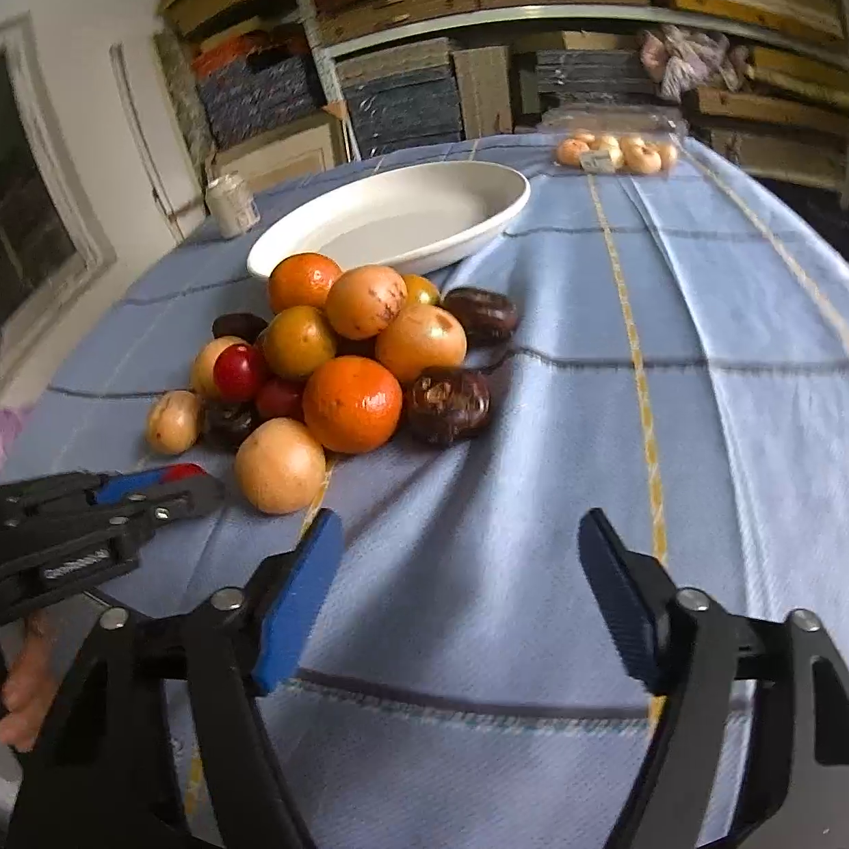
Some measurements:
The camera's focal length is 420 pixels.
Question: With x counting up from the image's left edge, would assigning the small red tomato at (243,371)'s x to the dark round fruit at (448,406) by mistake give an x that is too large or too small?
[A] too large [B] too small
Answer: B

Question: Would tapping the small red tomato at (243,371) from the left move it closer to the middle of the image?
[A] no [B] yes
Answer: B

